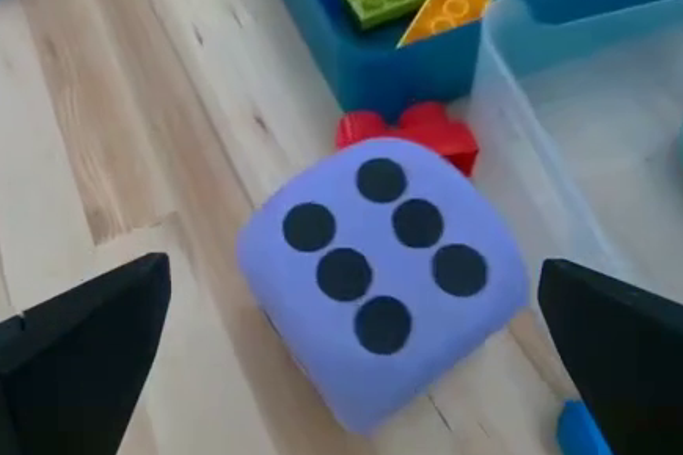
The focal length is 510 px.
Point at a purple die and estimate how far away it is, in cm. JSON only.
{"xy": [380, 259], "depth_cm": 15.7}
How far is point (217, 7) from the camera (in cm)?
32.5
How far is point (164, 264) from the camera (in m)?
0.105
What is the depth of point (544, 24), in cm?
24.7
